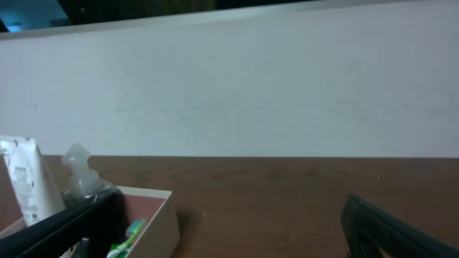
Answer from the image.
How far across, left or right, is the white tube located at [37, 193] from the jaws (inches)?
9 inches left
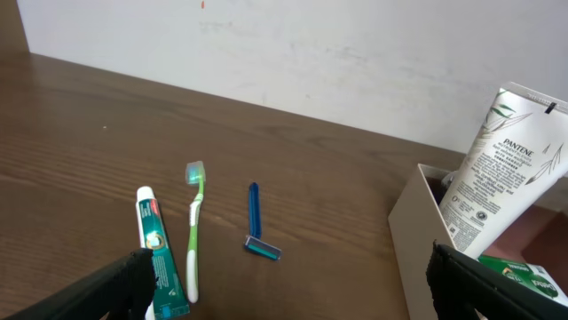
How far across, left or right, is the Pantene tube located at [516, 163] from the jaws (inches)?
7 inches right
